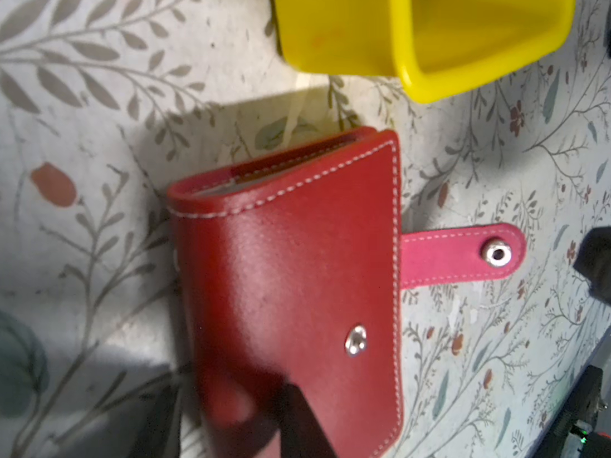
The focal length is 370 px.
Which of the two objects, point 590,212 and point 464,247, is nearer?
point 464,247

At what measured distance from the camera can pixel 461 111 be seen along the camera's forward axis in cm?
17.9

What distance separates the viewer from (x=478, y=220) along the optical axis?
0.211 metres

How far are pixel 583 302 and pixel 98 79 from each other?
1.434ft

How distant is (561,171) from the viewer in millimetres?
291

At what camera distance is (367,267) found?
10.9 cm

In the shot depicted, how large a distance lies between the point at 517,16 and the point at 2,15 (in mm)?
134

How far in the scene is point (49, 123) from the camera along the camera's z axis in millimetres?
62

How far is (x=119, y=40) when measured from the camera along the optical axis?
0.069 meters

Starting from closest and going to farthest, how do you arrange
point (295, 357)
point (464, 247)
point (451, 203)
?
point (295, 357) < point (464, 247) < point (451, 203)

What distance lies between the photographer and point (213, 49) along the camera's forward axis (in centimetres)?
8.5

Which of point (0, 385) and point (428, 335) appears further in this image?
point (428, 335)

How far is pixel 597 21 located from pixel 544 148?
4.26 inches

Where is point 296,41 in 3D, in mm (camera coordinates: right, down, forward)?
(-3, -44, 92)

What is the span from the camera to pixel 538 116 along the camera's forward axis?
24.6 centimetres

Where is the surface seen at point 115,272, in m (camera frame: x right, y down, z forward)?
(-0.042, 0.009, 0.078)

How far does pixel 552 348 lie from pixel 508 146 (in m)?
0.197

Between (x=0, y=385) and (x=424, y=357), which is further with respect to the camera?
(x=424, y=357)

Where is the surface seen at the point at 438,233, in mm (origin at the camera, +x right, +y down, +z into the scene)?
(44, 1, 146)

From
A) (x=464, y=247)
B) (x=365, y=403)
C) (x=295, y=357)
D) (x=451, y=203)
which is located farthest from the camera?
(x=451, y=203)

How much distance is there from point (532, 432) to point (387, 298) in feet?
0.977

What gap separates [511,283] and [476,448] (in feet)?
0.313

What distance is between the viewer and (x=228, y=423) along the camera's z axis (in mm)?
89
